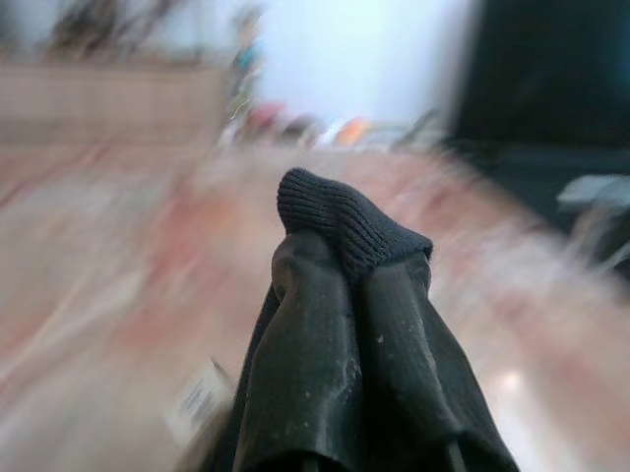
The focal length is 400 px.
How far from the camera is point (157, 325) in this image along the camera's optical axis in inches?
11.65

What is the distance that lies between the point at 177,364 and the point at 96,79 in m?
0.900

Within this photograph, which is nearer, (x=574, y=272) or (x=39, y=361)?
(x=39, y=361)

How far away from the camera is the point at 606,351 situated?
296 millimetres

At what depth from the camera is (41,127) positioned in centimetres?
96.7

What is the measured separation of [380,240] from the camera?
3.30 inches

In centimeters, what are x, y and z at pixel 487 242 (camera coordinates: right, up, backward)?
(19.7, -0.6, -45.4)

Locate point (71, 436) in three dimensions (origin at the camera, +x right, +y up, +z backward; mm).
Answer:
(-132, -107, -212)

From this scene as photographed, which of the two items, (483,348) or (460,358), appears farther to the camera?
(483,348)

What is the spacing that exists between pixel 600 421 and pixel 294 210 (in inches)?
10.08

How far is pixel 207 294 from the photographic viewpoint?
0.334 meters

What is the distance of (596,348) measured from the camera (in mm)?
299

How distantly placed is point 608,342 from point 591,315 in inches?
1.39

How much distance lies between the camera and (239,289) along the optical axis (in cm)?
34.2

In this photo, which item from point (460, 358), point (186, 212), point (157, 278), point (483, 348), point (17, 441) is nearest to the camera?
point (460, 358)

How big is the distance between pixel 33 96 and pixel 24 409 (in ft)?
3.164

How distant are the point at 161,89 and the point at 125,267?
71.0cm

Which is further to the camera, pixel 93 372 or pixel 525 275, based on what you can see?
pixel 525 275

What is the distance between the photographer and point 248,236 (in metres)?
0.435

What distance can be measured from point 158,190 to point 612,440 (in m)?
0.551

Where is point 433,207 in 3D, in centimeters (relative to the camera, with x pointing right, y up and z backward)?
(16.3, 4.1, -54.9)

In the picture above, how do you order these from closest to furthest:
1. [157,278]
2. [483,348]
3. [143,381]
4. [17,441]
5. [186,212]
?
[17,441] < [143,381] < [483,348] < [157,278] < [186,212]

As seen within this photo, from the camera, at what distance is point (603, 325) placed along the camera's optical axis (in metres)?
0.325
